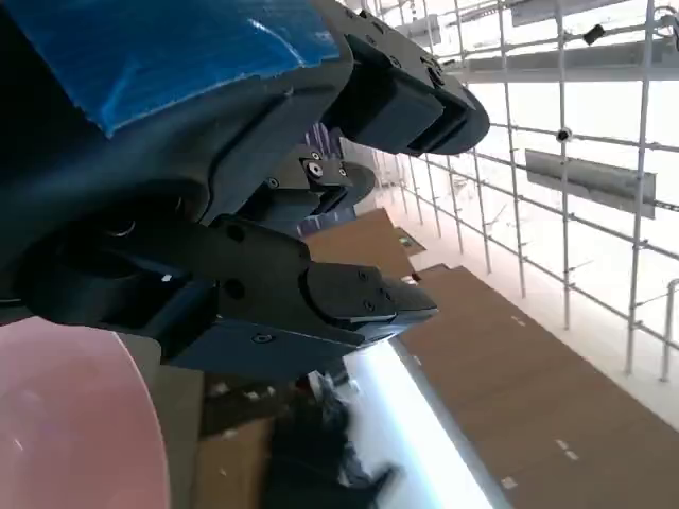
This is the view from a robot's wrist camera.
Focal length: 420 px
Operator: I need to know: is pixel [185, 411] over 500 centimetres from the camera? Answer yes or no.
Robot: no
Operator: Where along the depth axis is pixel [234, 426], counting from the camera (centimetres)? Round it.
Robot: It's roughly 294 centimetres from the lens.
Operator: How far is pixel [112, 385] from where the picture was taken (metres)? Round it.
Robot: Its depth is about 0.35 metres.
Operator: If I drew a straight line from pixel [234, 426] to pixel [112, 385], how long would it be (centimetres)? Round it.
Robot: It's about 287 centimetres.
